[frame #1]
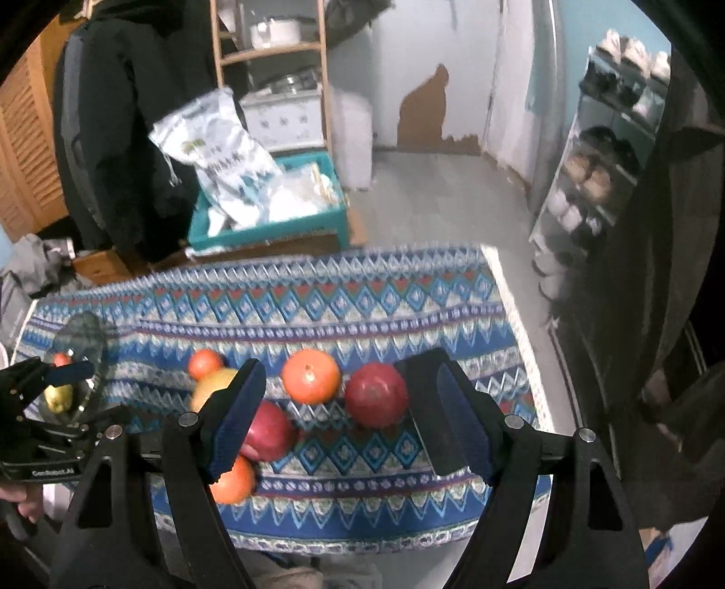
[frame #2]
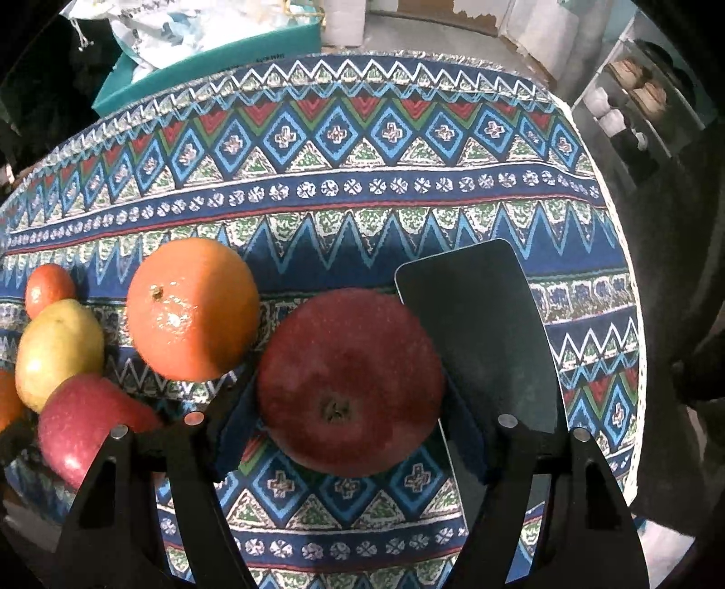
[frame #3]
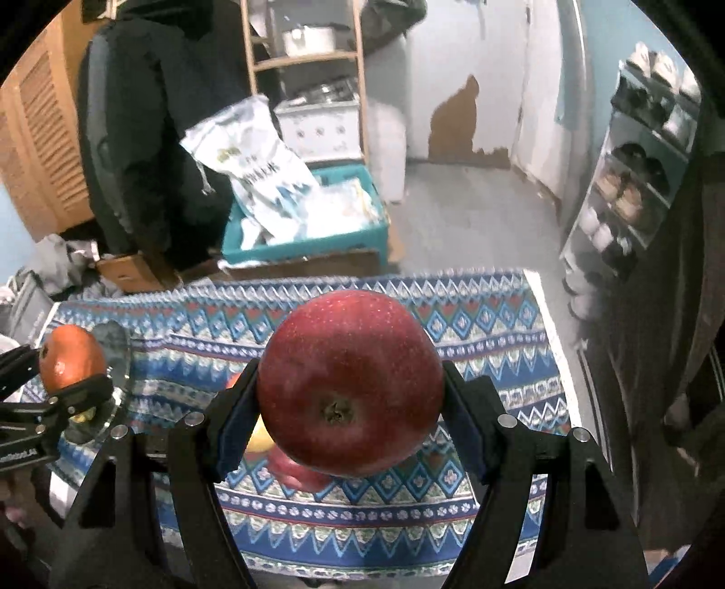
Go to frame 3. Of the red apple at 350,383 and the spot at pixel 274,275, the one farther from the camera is the spot at pixel 274,275.
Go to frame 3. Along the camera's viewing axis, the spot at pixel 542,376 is 28.9 cm out.
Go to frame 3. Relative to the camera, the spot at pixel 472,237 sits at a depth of 104.6 cm.
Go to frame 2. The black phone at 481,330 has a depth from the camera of 13.0 cm.
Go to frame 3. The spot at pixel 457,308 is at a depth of 38.2 cm.
